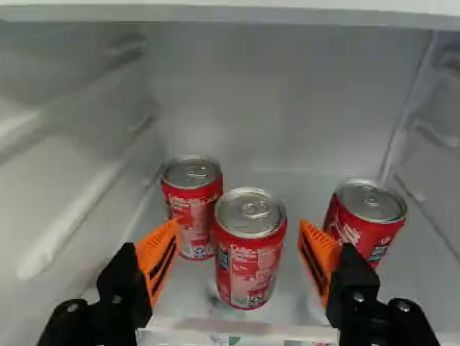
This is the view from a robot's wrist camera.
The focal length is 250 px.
From the camera's view, to catch the separate can at 251,220 before it topples sideways into the red drink can at 366,213, put the support on its left or right side?
right

Along the image's horizontal, which way should someone push the red drink can at 366,213 to move it toward the separate can at 251,220, right or left?
left

